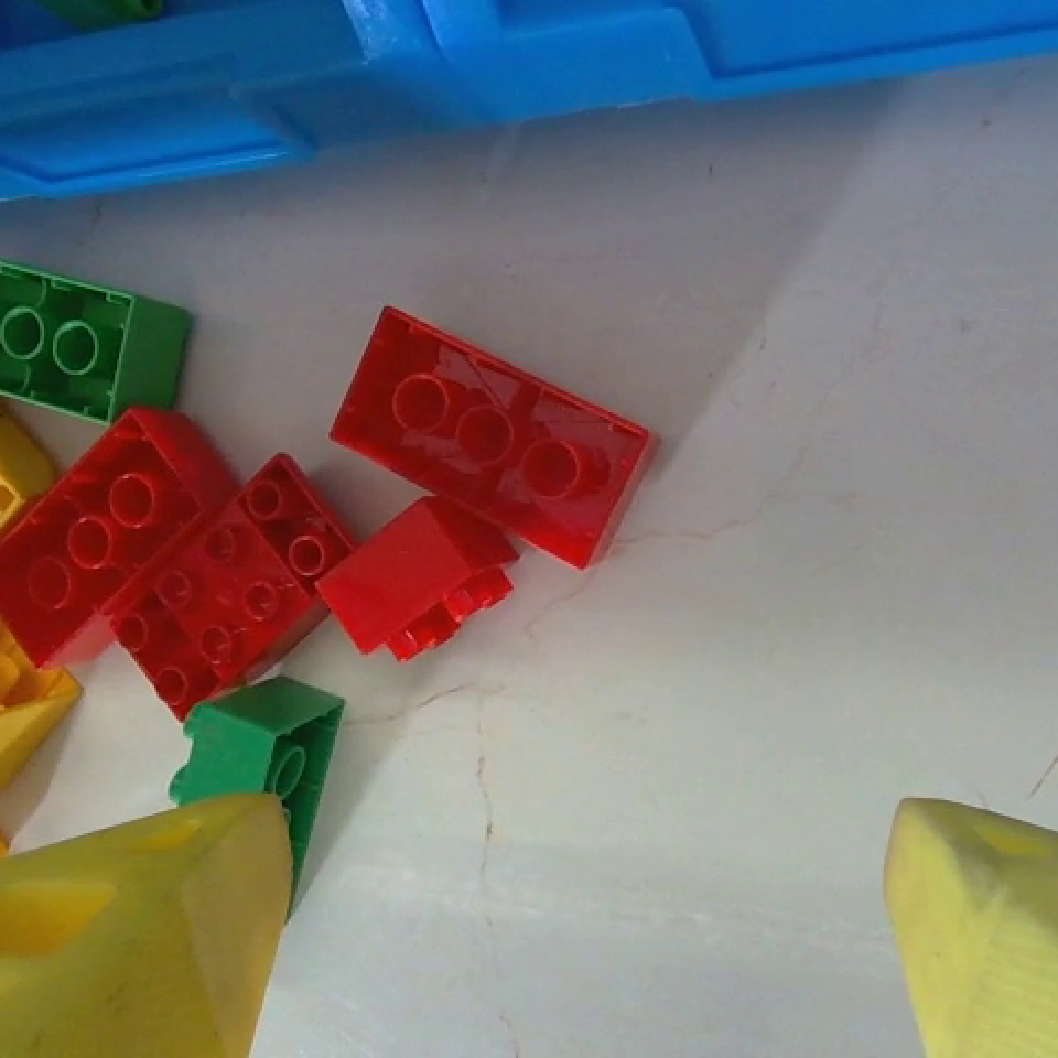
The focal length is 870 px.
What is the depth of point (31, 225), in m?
0.231
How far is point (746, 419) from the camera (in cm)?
19.1
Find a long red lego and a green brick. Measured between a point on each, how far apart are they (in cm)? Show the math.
Long red lego: pixel (84, 549), depth ≈ 20.8 cm
Green brick: pixel (60, 342), depth ≈ 20.6 cm
Gap across the image ≈ 5.0 cm
Depth gap = 20.8 − 20.6 = 0.2 cm
Total distance = √(gap across the image² + depth gap²) = √(5.0² + 0.2²) = 5.0 cm
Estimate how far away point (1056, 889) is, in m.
0.071
